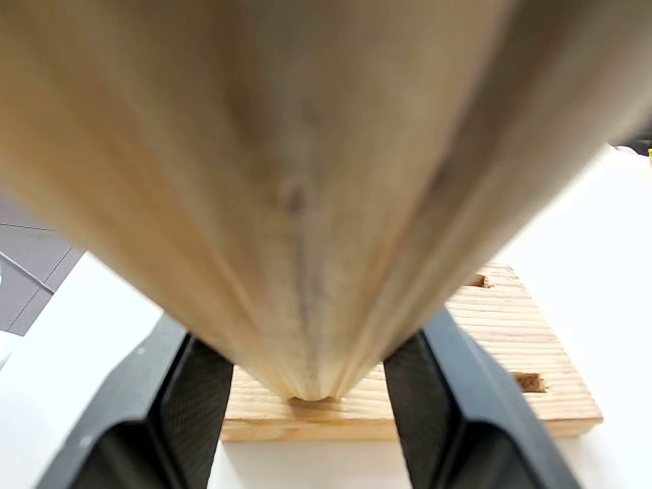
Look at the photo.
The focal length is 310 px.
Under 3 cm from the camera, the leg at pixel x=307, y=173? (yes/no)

No

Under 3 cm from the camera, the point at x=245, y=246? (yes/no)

No

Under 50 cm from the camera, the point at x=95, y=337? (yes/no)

Yes

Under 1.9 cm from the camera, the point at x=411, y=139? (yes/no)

No

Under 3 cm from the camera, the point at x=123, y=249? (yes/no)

No

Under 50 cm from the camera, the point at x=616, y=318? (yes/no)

Yes

